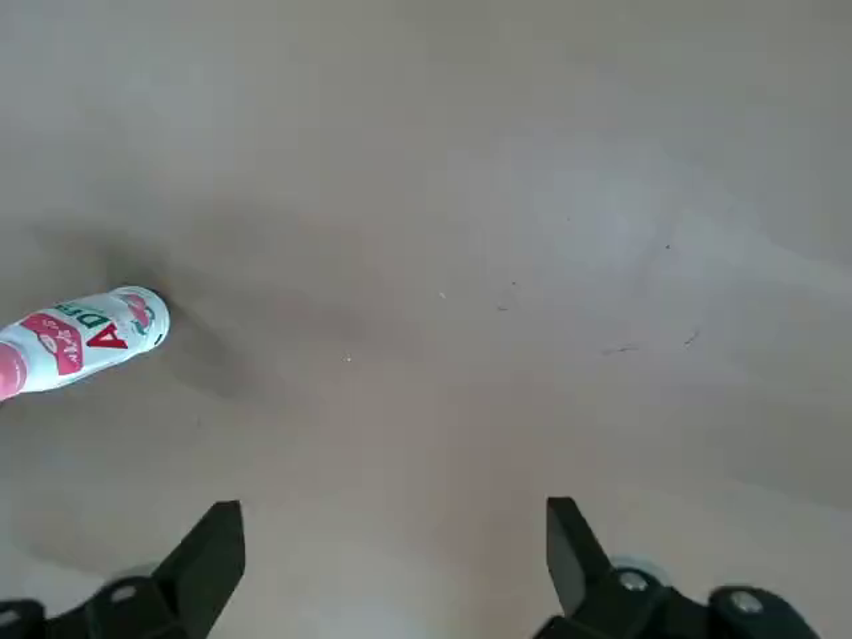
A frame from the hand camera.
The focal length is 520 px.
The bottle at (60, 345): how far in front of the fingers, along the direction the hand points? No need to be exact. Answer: 22 centimetres
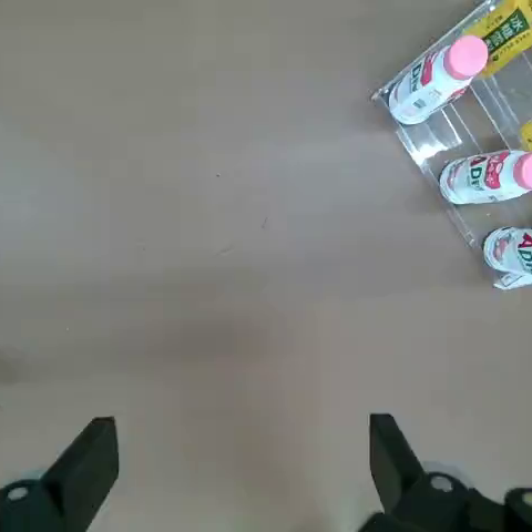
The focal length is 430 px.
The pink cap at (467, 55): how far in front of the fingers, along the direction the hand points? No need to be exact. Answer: 30 centimetres
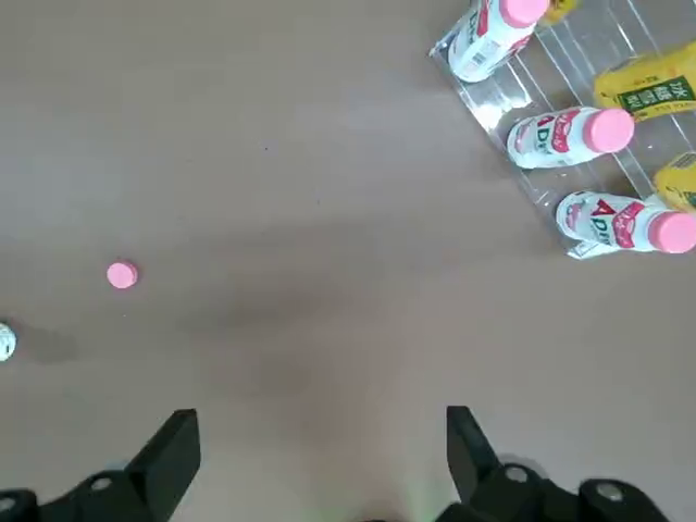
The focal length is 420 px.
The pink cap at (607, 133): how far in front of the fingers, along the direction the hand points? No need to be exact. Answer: 24 centimetres
